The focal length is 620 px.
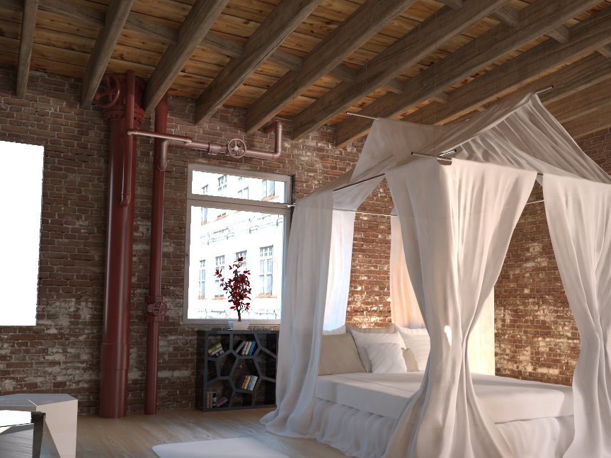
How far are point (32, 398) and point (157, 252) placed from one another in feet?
8.57

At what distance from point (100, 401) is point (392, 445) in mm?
3358

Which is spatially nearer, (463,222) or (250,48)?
(463,222)

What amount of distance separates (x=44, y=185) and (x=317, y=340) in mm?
3157

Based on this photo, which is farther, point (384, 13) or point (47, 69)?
point (47, 69)

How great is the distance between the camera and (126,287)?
20.5 feet

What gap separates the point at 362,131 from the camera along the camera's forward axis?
7257mm

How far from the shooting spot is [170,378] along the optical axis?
21.7ft

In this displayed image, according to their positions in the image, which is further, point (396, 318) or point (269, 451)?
point (396, 318)

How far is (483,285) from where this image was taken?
420cm

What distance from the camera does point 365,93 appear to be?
242 inches

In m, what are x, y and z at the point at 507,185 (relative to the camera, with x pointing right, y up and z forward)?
(1.41, 0.30, 4.33)

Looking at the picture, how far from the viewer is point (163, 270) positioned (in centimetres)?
672

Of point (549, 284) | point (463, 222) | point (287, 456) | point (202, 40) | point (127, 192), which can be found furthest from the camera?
point (549, 284)

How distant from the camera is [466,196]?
4.15 metres

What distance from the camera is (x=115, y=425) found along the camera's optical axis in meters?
5.69

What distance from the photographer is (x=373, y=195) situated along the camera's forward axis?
7.99 metres

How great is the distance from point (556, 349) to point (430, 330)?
4.06m

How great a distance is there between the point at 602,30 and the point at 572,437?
3238 mm

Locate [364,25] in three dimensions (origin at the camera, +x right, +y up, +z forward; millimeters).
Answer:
(462, 1590, 5006)

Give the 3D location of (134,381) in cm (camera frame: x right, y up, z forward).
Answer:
(-176, -158, 646)

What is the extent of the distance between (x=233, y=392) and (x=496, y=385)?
9.60 ft

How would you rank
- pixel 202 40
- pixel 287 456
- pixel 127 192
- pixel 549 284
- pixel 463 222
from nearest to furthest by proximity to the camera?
pixel 463 222, pixel 287 456, pixel 202 40, pixel 127 192, pixel 549 284
